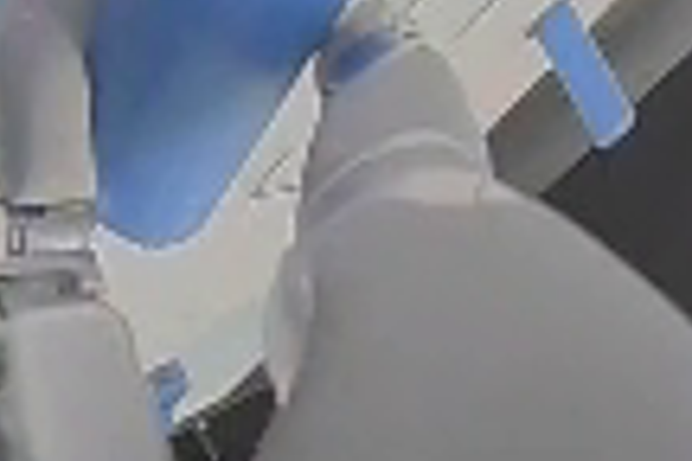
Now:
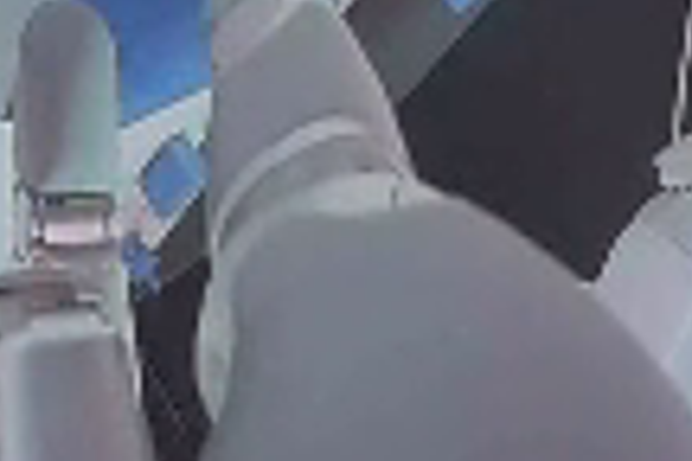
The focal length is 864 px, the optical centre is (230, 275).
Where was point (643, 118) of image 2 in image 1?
out of view
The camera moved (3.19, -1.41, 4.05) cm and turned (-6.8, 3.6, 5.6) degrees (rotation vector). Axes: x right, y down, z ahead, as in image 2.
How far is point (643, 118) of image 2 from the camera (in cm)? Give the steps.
Same point in image 1: out of view, so can't triangulate
Depth by eye ≈ 62.9 cm
